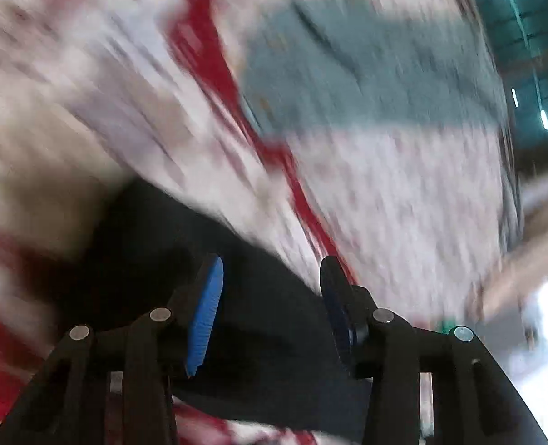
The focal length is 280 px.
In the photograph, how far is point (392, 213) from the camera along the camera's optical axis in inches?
23.60

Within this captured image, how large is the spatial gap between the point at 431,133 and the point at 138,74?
576 millimetres

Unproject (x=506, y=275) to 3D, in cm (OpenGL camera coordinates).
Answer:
(95.7, -24.8, -84.5)

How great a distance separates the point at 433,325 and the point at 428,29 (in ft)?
3.097

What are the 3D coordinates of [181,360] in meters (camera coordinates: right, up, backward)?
(-0.024, -0.037, -0.065)

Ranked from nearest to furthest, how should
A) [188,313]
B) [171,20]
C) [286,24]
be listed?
[188,313] < [171,20] < [286,24]

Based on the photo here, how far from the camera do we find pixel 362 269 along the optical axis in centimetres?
64.4

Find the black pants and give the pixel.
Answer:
(193, 235)

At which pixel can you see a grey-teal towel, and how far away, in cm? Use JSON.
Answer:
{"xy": [357, 72], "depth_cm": 42.4}

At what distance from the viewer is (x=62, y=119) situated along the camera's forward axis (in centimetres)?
12.7

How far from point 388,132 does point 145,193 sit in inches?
19.60

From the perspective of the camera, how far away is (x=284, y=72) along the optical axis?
396 mm

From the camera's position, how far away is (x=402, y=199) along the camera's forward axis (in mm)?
598

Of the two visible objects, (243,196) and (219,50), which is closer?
(243,196)

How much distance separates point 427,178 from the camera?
0.590 meters

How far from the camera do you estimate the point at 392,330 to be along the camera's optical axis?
71 millimetres

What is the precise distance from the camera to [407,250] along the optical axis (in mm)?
668

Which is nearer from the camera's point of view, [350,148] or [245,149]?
[245,149]

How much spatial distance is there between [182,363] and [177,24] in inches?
14.47
